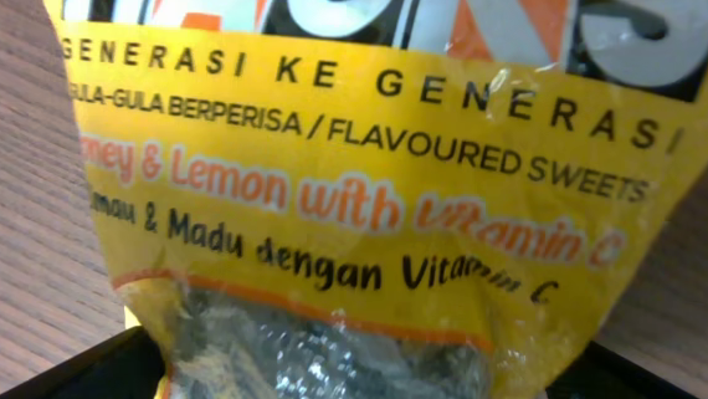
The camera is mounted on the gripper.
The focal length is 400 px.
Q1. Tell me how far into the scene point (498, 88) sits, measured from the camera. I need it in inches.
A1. 2.2 in.

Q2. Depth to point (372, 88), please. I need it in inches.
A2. 2.2 in.

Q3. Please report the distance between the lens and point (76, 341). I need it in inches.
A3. 4.6 in.

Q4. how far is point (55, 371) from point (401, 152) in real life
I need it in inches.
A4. 2.8 in.

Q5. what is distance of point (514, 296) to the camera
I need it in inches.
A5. 2.5 in.

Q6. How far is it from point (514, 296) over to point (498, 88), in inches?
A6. 1.2 in.

